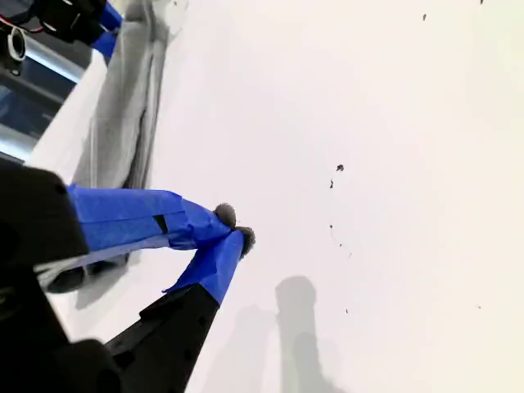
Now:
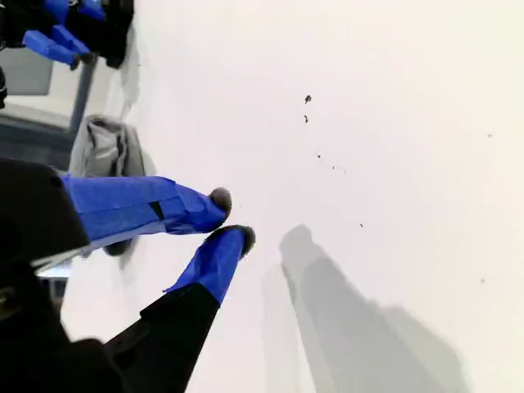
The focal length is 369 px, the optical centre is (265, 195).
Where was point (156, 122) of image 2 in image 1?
[183, 87]
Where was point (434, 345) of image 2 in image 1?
out of view
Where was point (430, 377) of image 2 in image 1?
out of view
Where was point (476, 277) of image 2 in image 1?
out of view
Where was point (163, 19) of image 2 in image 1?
out of view
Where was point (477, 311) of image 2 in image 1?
out of view
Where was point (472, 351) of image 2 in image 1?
out of view
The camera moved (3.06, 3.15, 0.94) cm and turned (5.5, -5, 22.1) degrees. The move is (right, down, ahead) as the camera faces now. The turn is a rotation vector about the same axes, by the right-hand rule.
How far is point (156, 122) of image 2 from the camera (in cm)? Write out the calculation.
In image 1: (183, 87)
Lens distortion: small
Corrected for the turn = (183, 87) rotated by (-5.5, 5, -22.1) degrees = (190, 156)
Shift in x = 190 − 156 = 34 px
Pixels from centre = 190 − 265 = -75 px
Depth = (focal length × move right − pixels from centre × move ahead) / shift = (369 × 3.06 − (-75) × 0.94) / 34 = (1129.14 − (-70.5)) / 34 = 1199.64 / 34 = 35.3 cm
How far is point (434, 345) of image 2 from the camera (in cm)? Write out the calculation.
In image 1: out of view, so can't triangulate
Depth ≈ 10.2 cm
